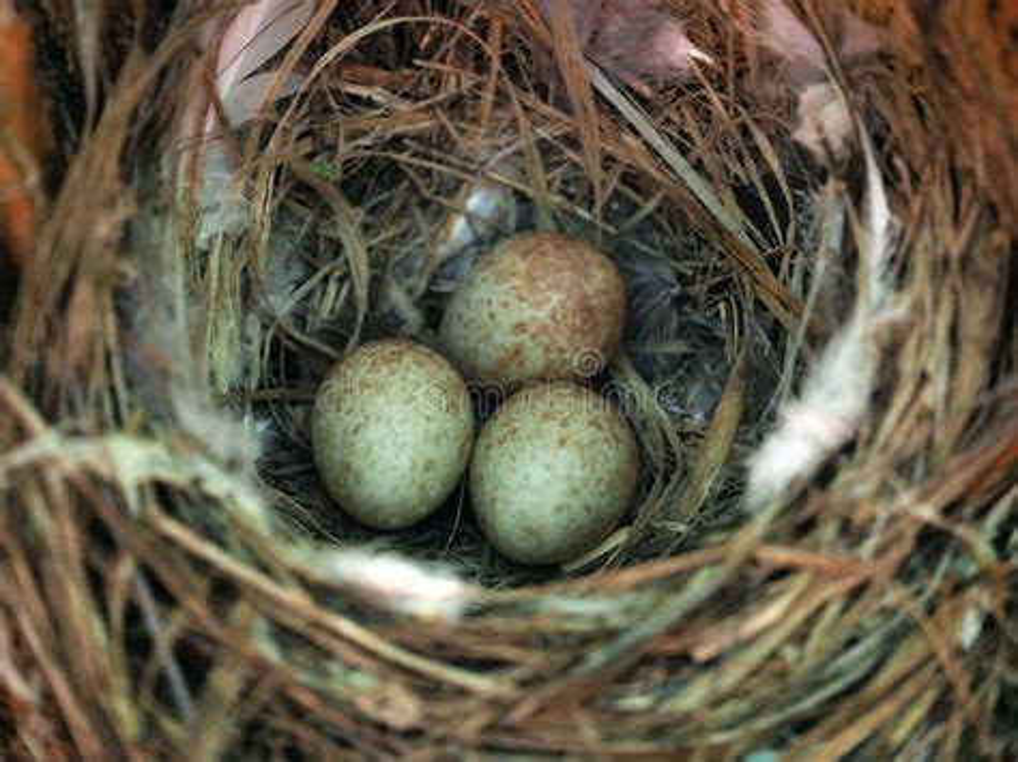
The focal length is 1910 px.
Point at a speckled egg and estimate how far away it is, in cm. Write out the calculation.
Position in the image: (391, 432)
Endpoints: (381, 529), (400, 342)
Apparent size = √((400 - 381)² + (529 - 342)²) = 188 px
True size ≈ 2.3 cm
Depth = focal length × true size / apparent size = 1910 × 2.3 / 188 = 23.4 cm
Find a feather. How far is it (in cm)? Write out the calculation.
Position in the image: (834, 368)
Endpoints: (757, 509), (868, 140)
Apparent size = √((868 - 757)² + (509 - 140)²) = 385 px
True size ≈ 4.2 cm
Depth = focal length × true size / apparent size = 1910 × 4.2 / 385 = 20.8 cm
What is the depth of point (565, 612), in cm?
20.0
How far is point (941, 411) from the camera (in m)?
0.202
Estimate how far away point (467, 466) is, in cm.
24.8
